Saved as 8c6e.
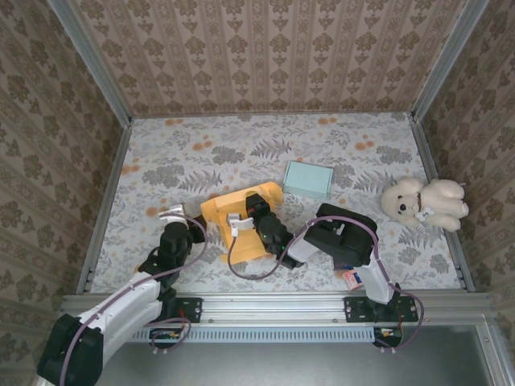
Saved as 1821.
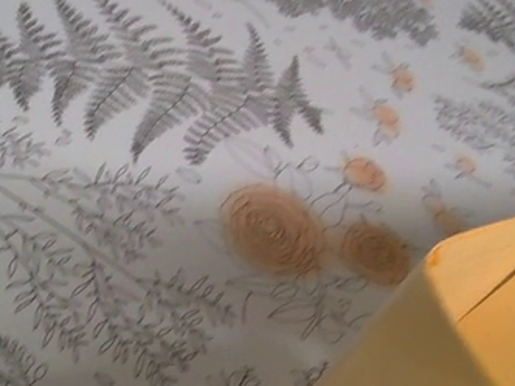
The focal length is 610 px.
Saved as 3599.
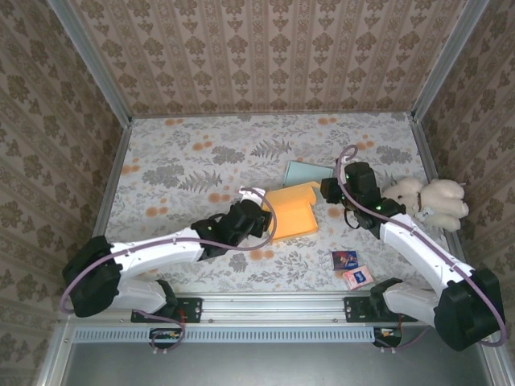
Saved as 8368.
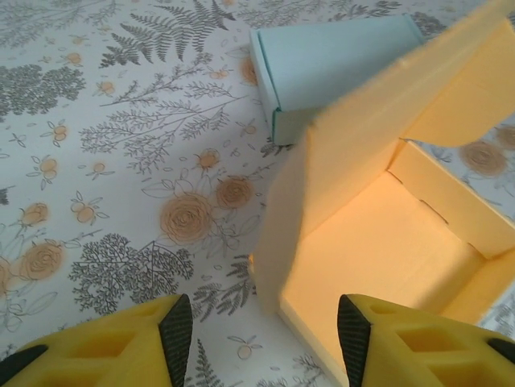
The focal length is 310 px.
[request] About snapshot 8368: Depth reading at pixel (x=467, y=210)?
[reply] 22cm
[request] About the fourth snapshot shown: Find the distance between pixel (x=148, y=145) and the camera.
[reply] 27cm
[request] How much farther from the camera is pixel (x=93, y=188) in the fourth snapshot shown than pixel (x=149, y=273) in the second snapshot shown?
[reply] 6cm
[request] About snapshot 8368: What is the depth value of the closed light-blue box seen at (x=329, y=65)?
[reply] 26cm
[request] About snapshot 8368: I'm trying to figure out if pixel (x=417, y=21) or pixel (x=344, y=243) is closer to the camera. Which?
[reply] pixel (x=344, y=243)
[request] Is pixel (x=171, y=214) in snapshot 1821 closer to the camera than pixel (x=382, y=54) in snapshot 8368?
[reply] yes
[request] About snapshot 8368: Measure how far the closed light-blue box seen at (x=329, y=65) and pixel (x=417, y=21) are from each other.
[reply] 19cm
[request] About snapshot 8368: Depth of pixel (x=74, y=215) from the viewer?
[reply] 24cm
